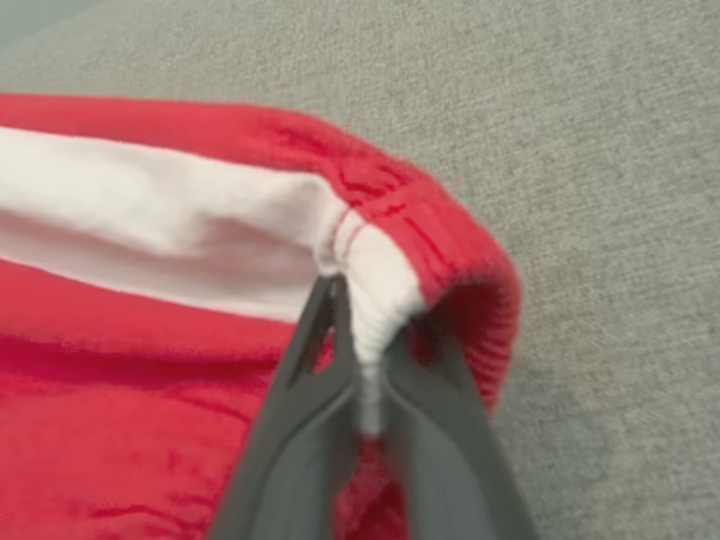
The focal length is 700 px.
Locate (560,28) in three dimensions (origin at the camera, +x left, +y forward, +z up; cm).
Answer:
(-5.3, 18.1, 6.4)

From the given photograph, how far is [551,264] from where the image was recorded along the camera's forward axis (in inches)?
5.53

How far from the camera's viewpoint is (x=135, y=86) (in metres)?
0.260

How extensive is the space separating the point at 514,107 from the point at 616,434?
8.5cm

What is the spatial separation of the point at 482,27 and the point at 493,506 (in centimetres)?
15.9

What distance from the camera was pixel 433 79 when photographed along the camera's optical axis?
0.189 m

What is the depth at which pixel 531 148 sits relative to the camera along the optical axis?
16.0cm

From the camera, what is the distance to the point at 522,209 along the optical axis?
0.151 meters

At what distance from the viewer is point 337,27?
22.6 centimetres

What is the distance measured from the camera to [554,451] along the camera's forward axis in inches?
4.76

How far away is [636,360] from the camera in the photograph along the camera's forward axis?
124 millimetres

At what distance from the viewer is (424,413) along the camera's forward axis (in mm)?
75

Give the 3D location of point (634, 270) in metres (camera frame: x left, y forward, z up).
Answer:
(-0.052, 0.133, 0.000)

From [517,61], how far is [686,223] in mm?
68

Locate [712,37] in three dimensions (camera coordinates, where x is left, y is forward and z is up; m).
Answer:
(-0.081, 0.158, 0.054)
